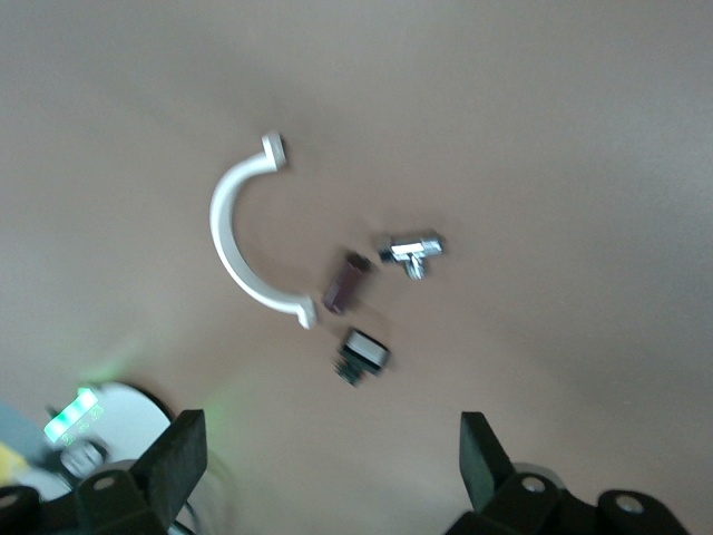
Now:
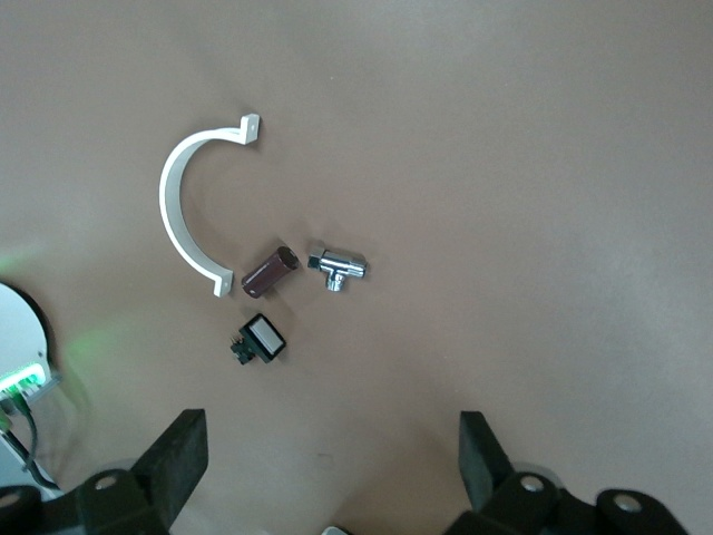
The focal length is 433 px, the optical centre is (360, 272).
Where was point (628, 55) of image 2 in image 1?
out of view
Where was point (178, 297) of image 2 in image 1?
[270, 341]
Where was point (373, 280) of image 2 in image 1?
[453, 251]
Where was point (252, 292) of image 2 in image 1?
[336, 309]
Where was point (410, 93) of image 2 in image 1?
[417, 40]
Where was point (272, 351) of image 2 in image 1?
[378, 362]
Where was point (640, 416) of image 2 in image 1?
out of view
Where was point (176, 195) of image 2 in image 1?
[232, 245]
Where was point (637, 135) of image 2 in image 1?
out of view
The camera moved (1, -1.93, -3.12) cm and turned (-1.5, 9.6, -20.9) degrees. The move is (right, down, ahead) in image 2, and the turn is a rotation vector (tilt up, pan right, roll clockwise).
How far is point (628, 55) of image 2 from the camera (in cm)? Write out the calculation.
In image 1: out of view, so can't triangulate
Estimated depth ≈ 33.7 cm
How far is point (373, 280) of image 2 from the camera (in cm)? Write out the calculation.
In image 1: (453, 251)
Lens distortion: small
With the camera's turn undone = (453, 251) rotated by (1.5, -9.6, 20.9) degrees = (384, 261)
Shift in y = 261 − 280 = -19 px
Pixels from centre = 261 − 272 = -11 px
Depth = (focal length × move down − pixels from centre × move ahead) ÷ shift = (433 × (-1.93) − (-11) × (-3.12)) ÷ (-19) = (-835.69 − 34.32) ÷ (-19) = -870.01 ÷ (-19) = 45.8 cm
